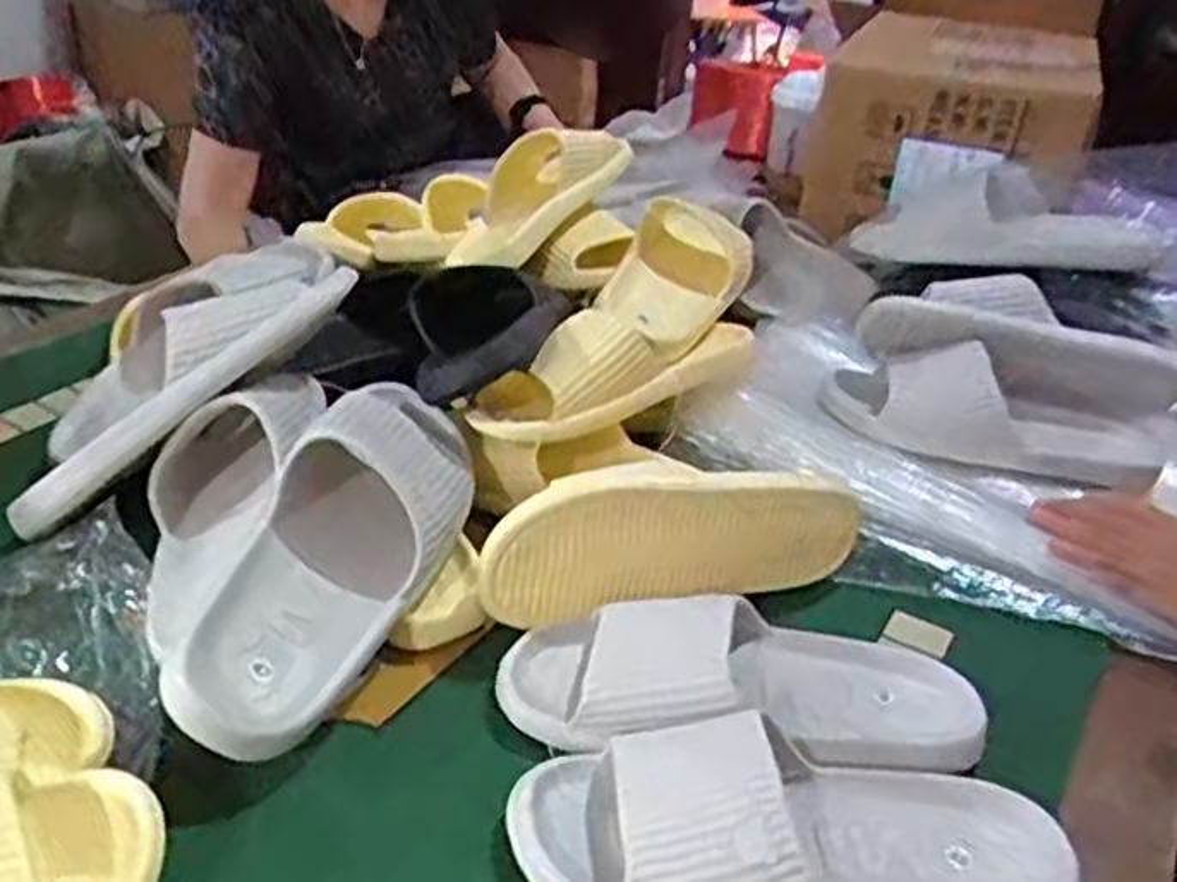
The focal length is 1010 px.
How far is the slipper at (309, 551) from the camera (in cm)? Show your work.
Opposite edges: (434, 407), (207, 750)
True span across the line of sight ≈ 23.9 cm
Span in the image = √((434 − 207)² + (750 − 407)²) = 411 px
Depth = focal length × true span ÷ span in the image = 1010 × 23.9 ÷ 411 = 58.7 cm
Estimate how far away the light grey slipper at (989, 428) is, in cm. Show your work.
Opposite edges: (825, 382), (1176, 457)
True span across the line of sight ≈ 29.0 cm
Span in the image = √((1176 − 825)² + (457 − 382)²) = 359 px
Depth = focal length × true span ÷ span in the image = 1010 × 29.0 ÷ 359 = 81.6 cm
